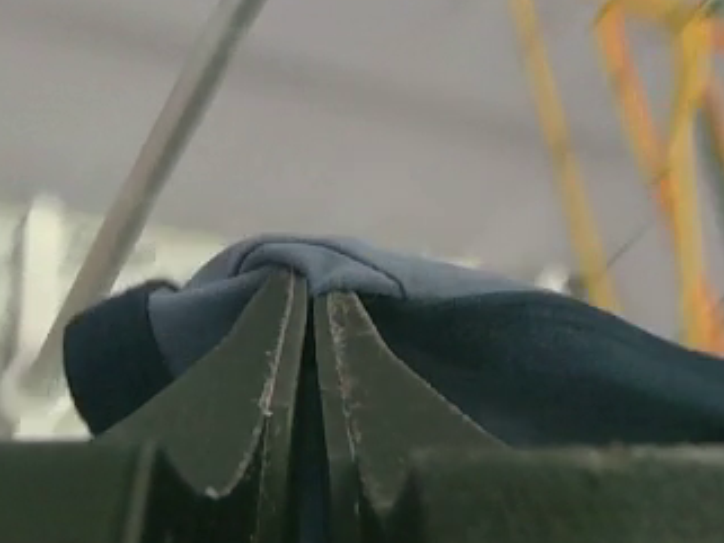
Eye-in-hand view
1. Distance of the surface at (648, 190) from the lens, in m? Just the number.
0.989
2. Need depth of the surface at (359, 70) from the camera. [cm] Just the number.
75.4
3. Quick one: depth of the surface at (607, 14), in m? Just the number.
0.732
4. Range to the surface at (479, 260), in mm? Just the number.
1018
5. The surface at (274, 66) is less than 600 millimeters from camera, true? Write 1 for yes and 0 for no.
0
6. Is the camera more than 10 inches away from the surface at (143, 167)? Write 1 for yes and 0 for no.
1
